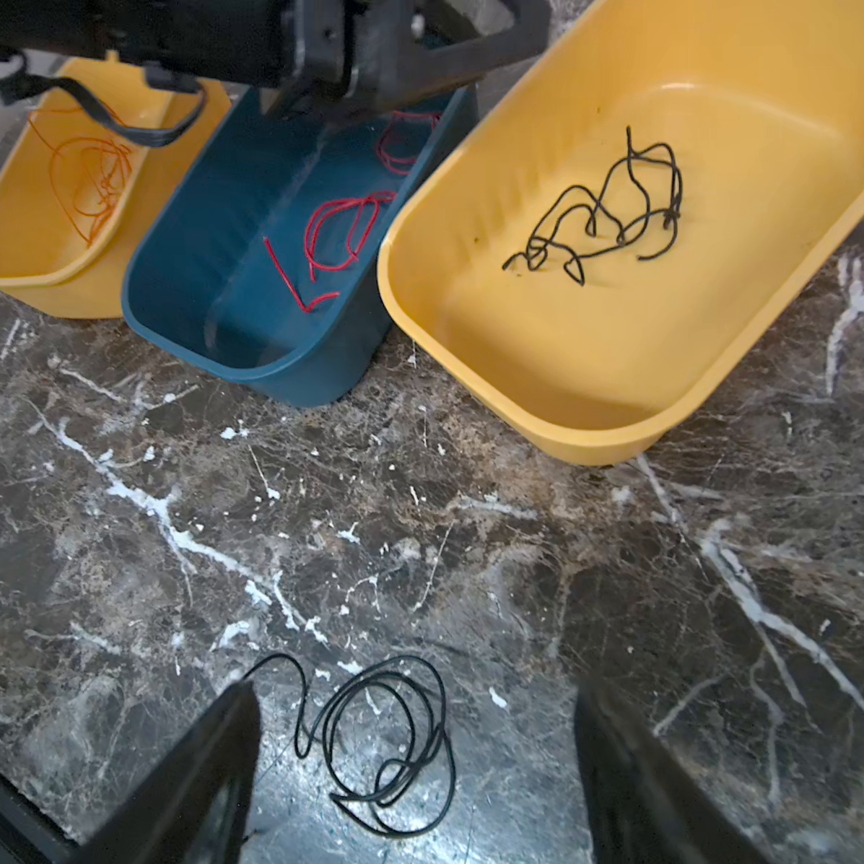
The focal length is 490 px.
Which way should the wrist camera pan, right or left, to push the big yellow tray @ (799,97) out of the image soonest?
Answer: left
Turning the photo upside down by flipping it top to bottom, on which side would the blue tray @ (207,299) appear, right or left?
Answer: left
